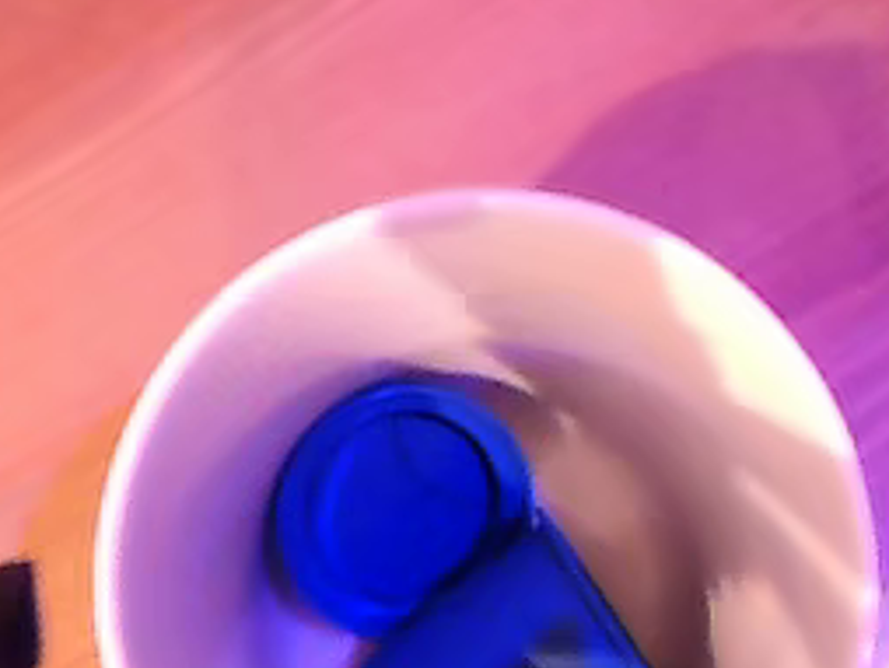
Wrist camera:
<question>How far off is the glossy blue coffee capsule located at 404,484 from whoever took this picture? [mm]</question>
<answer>218 mm</answer>
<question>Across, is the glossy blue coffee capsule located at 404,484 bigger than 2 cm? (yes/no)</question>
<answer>yes</answer>
